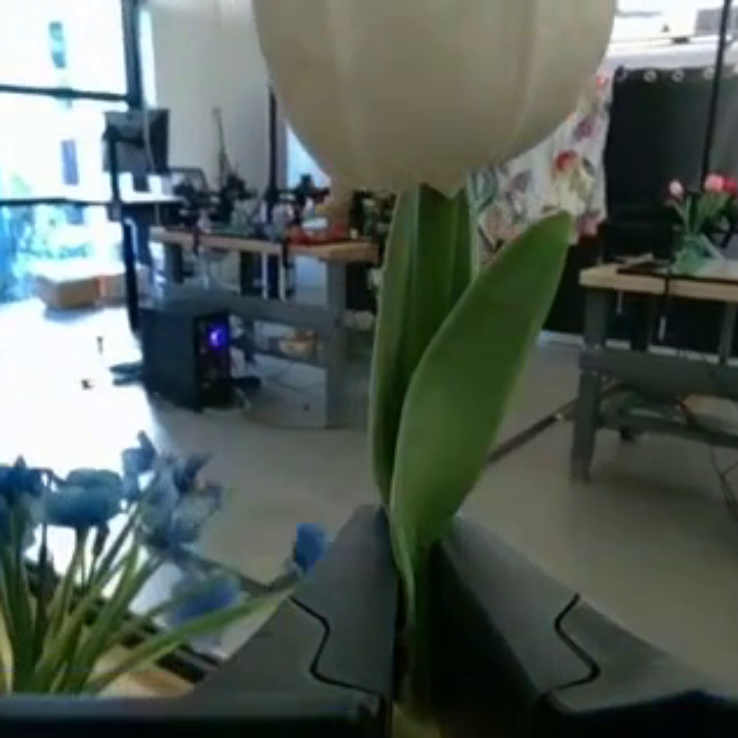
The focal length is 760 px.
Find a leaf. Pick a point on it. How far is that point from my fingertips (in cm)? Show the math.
Where the fingertips would meet: pixel (422, 544), depth ≈ 10.9 cm
Leaf: pixel (470, 370), depth ≈ 9.2 cm
Forward = object depth - fingertip depth = 9.2 - 10.9 = -1.7 cm
Right of the fingertips ≈ 0.4 cm
Down from the fingertips ≈ -2.4 cm
Straight-line distance = sqrt(forward^2 + right^2 + down^2) = sqrt((-1.7)^2 + 0.4^2 + (-2.4)^2) = 3.0 cm
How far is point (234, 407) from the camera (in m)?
3.801
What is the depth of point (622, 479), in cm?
314.6
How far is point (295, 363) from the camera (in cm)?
371.0
